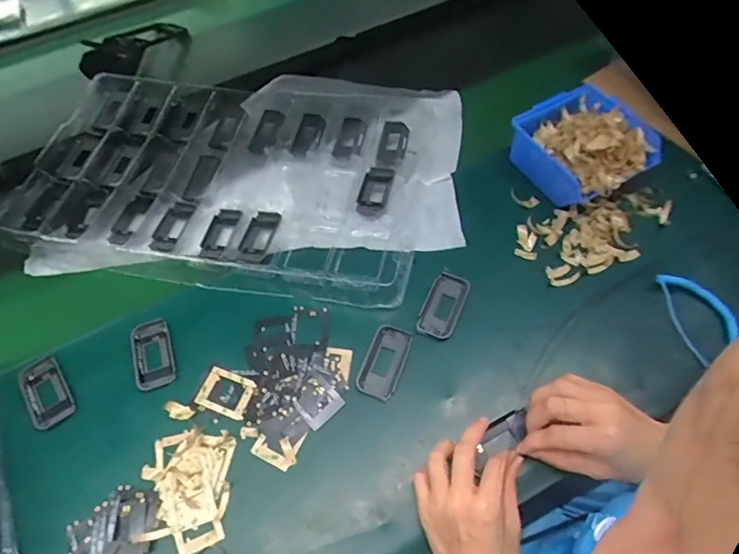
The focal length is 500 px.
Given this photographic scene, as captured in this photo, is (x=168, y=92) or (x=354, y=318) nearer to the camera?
(x=354, y=318)

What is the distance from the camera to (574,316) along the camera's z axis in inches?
21.37

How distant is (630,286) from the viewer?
0.543m

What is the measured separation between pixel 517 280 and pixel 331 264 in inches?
8.12

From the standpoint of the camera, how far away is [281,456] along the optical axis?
0.465 meters

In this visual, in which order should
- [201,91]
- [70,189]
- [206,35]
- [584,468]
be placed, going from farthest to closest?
[206,35] → [201,91] → [70,189] → [584,468]

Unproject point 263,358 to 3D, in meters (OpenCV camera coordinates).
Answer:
(-0.110, 0.085, 0.515)

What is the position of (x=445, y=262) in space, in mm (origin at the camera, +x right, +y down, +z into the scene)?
(86, -16, 565)

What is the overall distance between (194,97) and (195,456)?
1.677 feet

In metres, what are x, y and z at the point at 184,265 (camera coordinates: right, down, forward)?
(-0.213, -0.013, 0.572)

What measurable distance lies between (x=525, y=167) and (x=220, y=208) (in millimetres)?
381

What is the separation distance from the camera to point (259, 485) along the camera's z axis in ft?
1.489

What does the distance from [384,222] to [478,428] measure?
259mm

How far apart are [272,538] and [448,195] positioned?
0.413 m

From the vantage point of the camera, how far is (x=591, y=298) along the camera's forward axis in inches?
21.48

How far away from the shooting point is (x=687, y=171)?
595 millimetres

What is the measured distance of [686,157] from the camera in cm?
58.4

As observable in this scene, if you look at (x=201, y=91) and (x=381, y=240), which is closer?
(x=381, y=240)

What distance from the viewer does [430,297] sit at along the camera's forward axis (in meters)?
0.536

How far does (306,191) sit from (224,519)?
1.272 feet

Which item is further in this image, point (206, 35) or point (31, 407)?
point (206, 35)

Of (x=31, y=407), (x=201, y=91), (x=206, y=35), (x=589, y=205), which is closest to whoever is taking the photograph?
(x=31, y=407)

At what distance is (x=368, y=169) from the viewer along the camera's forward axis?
2.082 feet
